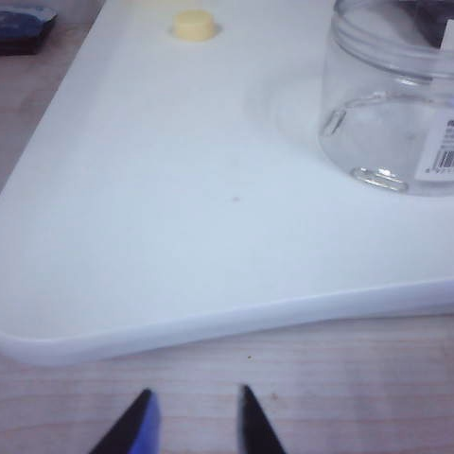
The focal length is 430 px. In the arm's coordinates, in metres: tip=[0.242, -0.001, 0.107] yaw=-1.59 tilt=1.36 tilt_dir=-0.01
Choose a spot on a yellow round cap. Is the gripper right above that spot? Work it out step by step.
Yellow round cap: at (193, 25)
Where the gripper would land: below the picture
Offset right in the picture: about -0.032 m
Offset up in the picture: about 0.307 m
Picture right, in the arm's axes = (cos(yaw), sin(yaw)) = (cos(-1.59), sin(-1.59)) = (-0.019, -1.000)
Picture up, in the arm's axes = (-sin(yaw), cos(yaw)) = (1.000, -0.019)
Move = offset right * picture right + offset up * picture up = -0.032 * (-0.019, -1.000) + 0.307 * (1.000, -0.019) = (0.308, 0.026) m
Target = tip + move = (0.242, -0.001) + (0.308, 0.026) = (0.550, 0.025) m
Distance to move = sqrt(0.308^2 + 0.026^2) = 0.309 m
Lined up (within 0.02 m)? 0.309 >= 0.02, so no
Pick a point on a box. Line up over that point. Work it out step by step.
Box: at (431, 95)
Where the gripper would land: below the picture
Offset right in the picture: about 0.085 m
Offset up in the picture: about 0.119 m
Picture right, in the arm's axes = (cos(yaw), sin(yaw)) = (cos(-1.59), sin(-1.59)) = (-0.019, -1.000)
Picture up, in the arm's axes = (-sin(yaw), cos(yaw)) = (1.000, -0.019)
Move = offset right * picture right + offset up * picture up = 0.085 * (-0.019, -1.000) + 0.119 * (1.000, -0.019) = (0.117, -0.087) m
Target = tip + move = (0.242, -0.001) + (0.117, -0.087) = (0.359, -0.088) m
Distance to move = sqrt(0.117^2 + (-0.087)^2) = 0.146 m
Lined up before moving (within 0.02 m)? 0.146 >= 0.02, so no
